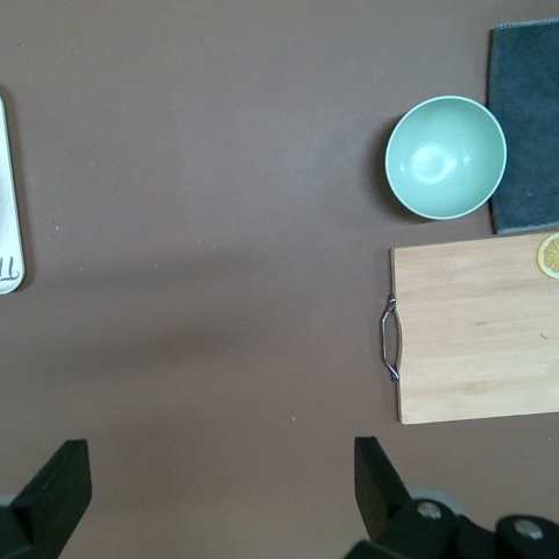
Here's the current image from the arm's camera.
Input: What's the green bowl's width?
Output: 5.1 inches
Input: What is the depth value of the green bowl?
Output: 21.0 inches
